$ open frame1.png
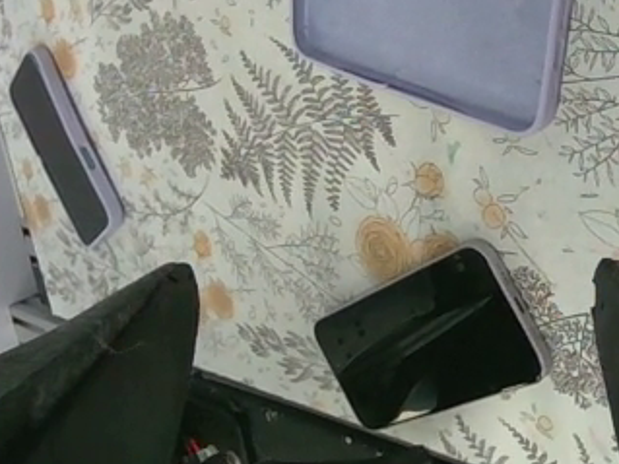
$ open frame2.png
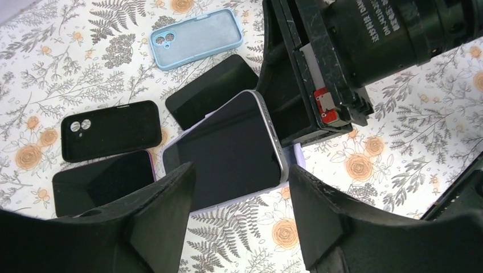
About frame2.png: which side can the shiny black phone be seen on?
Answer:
left
